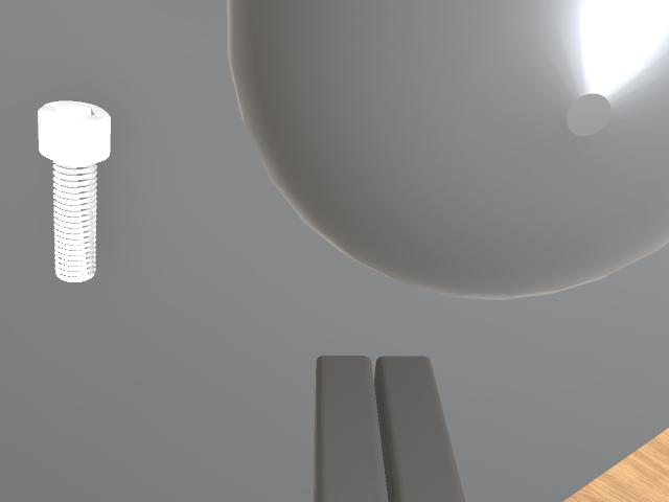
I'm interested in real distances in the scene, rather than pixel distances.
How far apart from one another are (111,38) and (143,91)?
0.011 metres

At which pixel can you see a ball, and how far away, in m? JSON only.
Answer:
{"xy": [464, 133], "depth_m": 0.048}

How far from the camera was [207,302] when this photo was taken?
13.5 cm

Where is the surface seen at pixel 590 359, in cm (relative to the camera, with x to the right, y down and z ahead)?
(6.4, 2.7, 14.5)

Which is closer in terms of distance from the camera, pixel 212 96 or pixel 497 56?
pixel 497 56

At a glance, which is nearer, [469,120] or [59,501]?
[469,120]

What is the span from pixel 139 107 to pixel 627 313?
0.389 feet

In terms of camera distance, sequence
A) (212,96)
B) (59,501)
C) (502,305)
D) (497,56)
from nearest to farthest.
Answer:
(497,56) < (212,96) < (502,305) < (59,501)

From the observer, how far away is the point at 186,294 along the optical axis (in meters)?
0.134

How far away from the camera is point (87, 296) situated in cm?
13.4

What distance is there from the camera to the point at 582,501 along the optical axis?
1.093 meters

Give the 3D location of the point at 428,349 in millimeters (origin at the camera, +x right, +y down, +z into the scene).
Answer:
(23, 24, 143)

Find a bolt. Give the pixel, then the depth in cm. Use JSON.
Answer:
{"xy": [74, 180], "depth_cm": 11.0}

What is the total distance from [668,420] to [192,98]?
146 millimetres

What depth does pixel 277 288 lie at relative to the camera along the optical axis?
133 mm

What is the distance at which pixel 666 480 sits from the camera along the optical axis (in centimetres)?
106.6

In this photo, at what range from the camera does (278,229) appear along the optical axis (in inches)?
4.96

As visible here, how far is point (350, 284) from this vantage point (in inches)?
5.24

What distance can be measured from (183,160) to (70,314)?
0.162 ft
